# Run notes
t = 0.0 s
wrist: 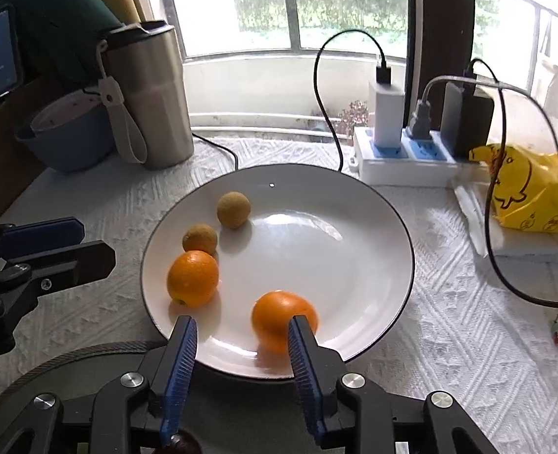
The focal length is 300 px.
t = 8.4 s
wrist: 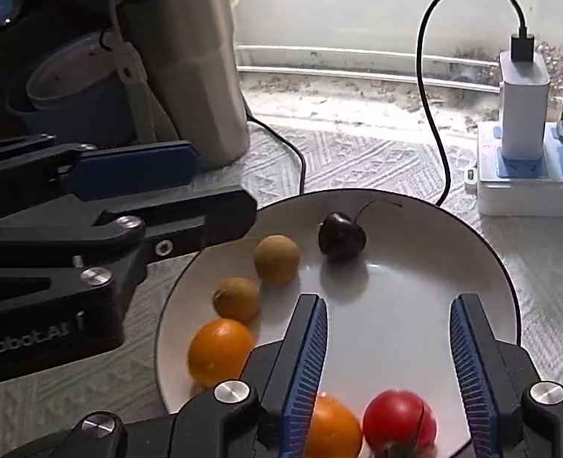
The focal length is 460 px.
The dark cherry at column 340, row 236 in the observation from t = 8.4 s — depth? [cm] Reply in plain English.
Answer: From where the picture was taken, the dark cherry at column 340, row 236 in the observation from t = 8.4 s is about 25.1 centimetres away.
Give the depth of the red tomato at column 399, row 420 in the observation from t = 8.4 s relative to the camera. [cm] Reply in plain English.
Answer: The red tomato at column 399, row 420 in the observation from t = 8.4 s appears at a camera distance of 16.4 centimetres.
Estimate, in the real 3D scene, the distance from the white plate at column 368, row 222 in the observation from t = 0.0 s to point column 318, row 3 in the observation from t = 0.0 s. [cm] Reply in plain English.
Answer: The distance from the white plate at column 368, row 222 in the observation from t = 0.0 s to point column 318, row 3 in the observation from t = 0.0 s is 172.0 centimetres.
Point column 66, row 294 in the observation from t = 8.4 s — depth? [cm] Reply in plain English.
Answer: The camera is separated from point column 66, row 294 in the observation from t = 8.4 s by 8.9 centimetres.
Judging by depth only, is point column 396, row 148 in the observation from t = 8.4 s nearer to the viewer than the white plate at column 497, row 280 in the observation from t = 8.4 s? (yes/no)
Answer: No
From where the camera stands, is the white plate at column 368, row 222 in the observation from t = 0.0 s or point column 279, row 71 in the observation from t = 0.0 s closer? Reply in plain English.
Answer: In the comparison between the white plate at column 368, row 222 in the observation from t = 0.0 s and point column 279, row 71 in the observation from t = 0.0 s, the closer to the camera is the white plate at column 368, row 222 in the observation from t = 0.0 s.
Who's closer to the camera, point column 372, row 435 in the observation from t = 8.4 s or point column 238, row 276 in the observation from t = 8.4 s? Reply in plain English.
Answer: Of point column 372, row 435 in the observation from t = 8.4 s and point column 238, row 276 in the observation from t = 8.4 s, nearest the camera position is point column 372, row 435 in the observation from t = 8.4 s.
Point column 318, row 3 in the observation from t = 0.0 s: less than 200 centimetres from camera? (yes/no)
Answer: Yes
